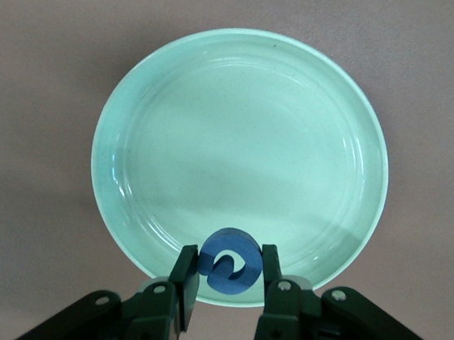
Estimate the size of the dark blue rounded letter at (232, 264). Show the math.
Physical size ≈ 3.2 cm
Edges: (211, 235), (250, 287)
Size in the image = √((250 − 211)² + (287 − 235)²) = 65 px
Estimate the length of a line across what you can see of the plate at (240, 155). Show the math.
Physical size ≈ 19.3 cm
Edges: (92, 145), (388, 167)
Size in the image = √((388 − 92)² + (167 − 145)²) = 297 px
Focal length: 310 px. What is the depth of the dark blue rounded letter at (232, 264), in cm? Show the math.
Depth = focal length × physical size / size in the image = 310 × 3.2 / 65 = 15.3 cm
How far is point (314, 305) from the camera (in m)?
0.112
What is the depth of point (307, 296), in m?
0.116
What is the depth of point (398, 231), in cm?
23.9
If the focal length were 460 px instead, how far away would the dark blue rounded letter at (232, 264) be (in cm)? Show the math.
Depth = focal length × physical size / size in the image = 460 × 3.2 / 65 = 22.6 cm
